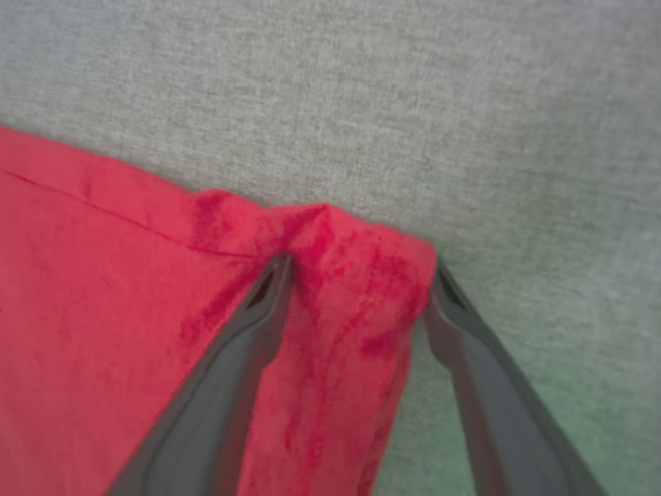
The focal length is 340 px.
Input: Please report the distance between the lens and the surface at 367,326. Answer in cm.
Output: Close to 9.2 cm.
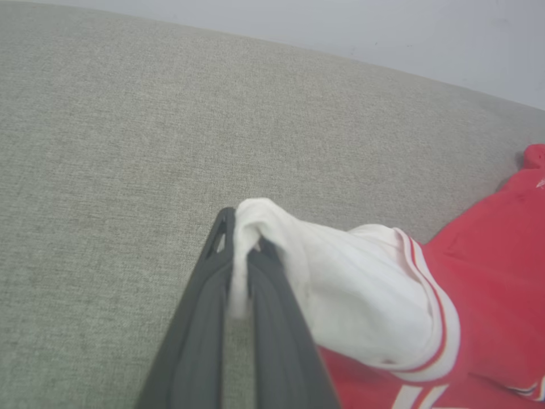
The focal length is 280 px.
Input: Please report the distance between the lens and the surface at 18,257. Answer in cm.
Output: Close to 13.5 cm.
